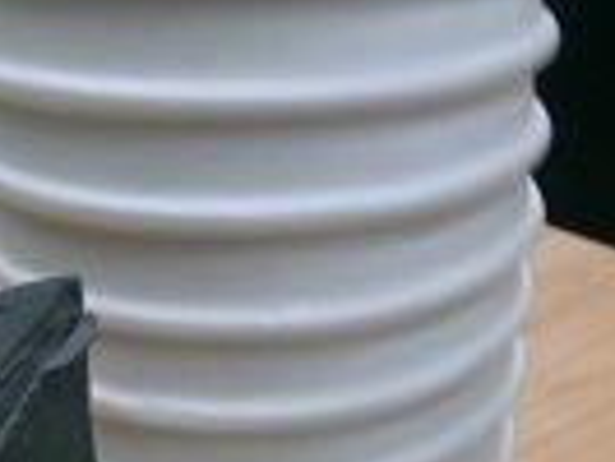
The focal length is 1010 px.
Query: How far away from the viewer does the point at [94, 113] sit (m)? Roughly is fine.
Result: 0.11 m
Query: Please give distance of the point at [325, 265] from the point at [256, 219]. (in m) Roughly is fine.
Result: 0.01 m
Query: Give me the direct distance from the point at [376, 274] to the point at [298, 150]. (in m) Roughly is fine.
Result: 0.02 m
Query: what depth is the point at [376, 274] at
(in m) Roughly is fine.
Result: 0.12 m
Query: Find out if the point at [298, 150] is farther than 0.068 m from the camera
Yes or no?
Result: yes
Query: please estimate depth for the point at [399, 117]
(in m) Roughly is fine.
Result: 0.12 m
